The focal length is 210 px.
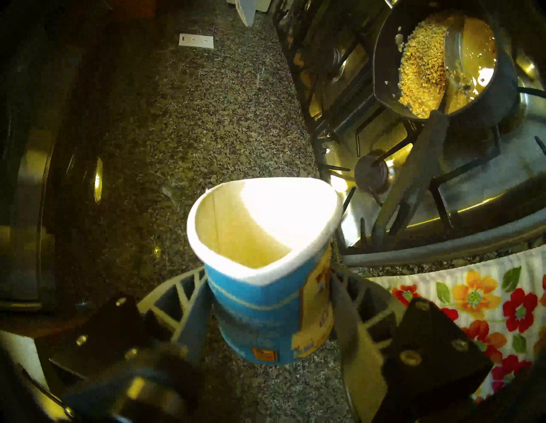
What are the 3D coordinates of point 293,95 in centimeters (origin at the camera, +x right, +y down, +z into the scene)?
(6.7, -37.5, 64.3)

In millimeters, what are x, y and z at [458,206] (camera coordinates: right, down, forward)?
(242, -7, 238)

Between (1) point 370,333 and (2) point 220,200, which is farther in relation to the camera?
(2) point 220,200

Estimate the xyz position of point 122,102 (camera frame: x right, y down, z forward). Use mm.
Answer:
(-371, -273, 448)

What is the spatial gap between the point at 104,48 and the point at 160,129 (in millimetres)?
386

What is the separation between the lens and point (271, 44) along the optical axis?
697 millimetres

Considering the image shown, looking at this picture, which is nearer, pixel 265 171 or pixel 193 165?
pixel 193 165

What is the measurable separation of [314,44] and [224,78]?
0.269m

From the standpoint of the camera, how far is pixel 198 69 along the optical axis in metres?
0.552

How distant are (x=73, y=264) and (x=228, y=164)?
385mm

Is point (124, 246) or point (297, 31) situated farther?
point (297, 31)

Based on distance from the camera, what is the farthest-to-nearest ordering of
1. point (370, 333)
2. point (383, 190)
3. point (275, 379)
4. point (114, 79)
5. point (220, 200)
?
point (114, 79) > point (275, 379) > point (383, 190) > point (220, 200) > point (370, 333)

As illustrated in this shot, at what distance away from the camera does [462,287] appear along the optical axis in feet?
0.781

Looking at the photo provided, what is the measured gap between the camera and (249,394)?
36.1cm

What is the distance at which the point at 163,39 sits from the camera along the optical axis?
54.7 centimetres

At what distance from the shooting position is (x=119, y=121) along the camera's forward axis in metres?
0.431

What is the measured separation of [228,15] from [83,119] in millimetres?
679

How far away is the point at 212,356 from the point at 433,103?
20.52 inches

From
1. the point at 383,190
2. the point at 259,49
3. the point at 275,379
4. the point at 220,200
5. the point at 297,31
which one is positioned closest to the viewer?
the point at 220,200

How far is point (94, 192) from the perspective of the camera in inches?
14.68

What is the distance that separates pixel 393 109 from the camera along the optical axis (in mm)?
205

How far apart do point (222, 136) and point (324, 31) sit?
0.363 metres

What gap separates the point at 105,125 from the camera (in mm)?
418
